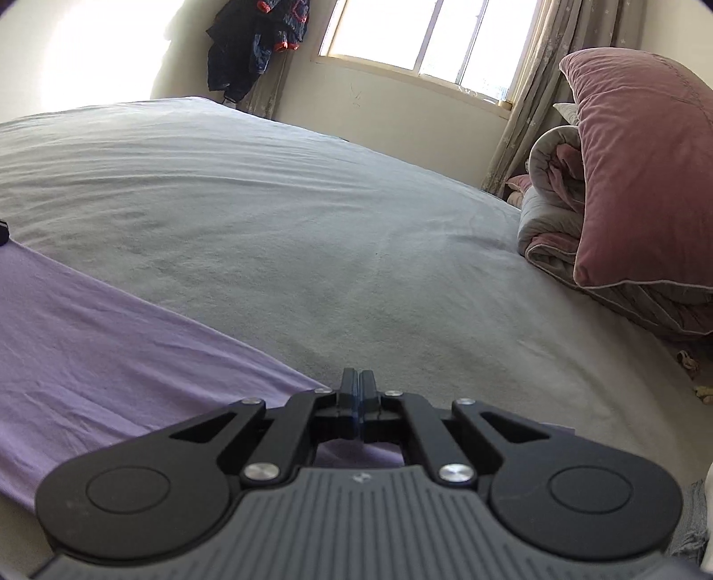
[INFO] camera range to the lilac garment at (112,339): 139 millimeters
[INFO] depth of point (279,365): 167 millimeters
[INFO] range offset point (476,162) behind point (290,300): 1645 millimeters
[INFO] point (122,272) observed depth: 184 millimeters
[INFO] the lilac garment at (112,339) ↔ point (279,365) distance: 95 millimeters
